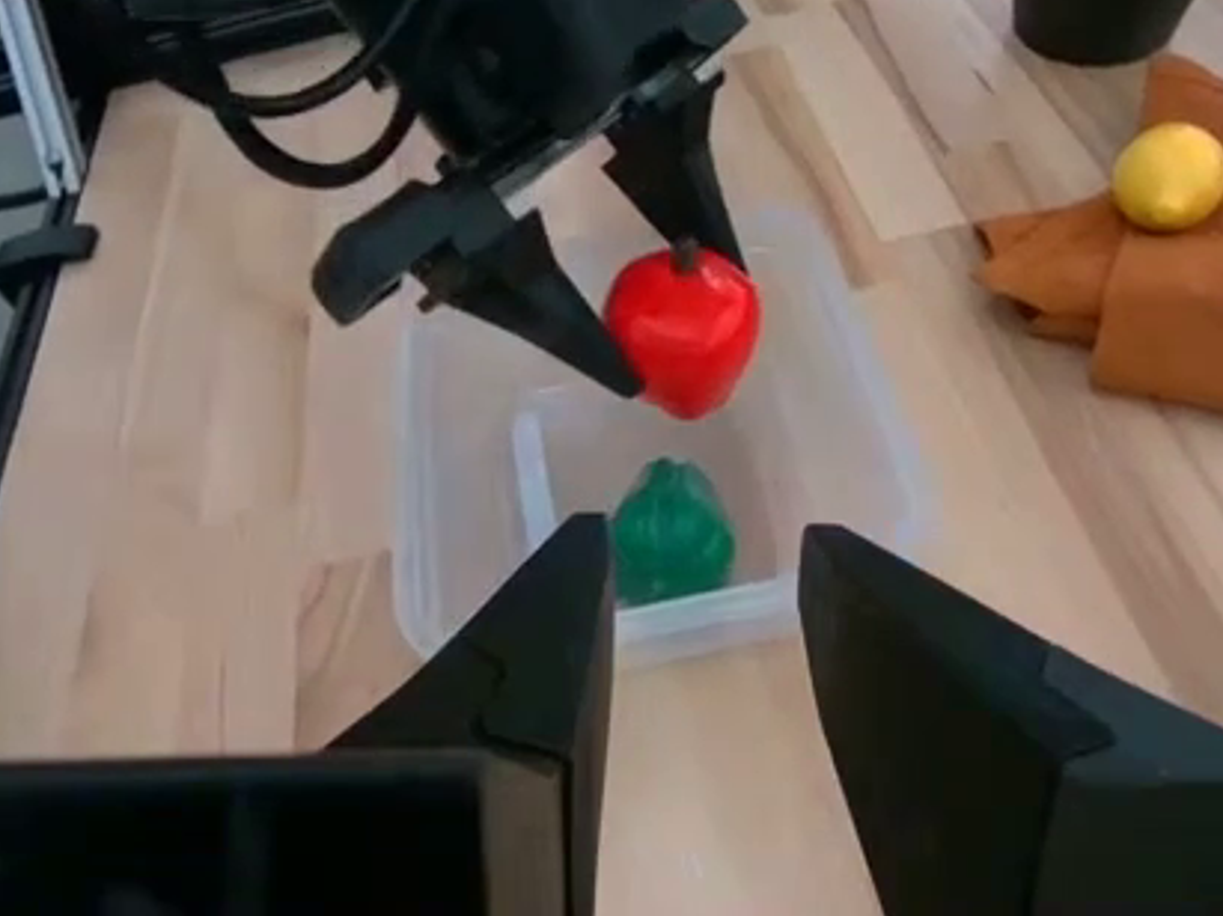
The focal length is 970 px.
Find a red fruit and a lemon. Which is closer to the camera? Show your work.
Red fruit: pixel (685, 304), depth ≈ 32.4 cm
Lemon: pixel (1176, 168), depth ≈ 40.1 cm
Comparison: 32.4 < 40.1
Closer to the camera: red fruit
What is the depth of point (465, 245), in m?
0.28
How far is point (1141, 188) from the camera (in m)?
0.41
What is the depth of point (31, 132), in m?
0.59
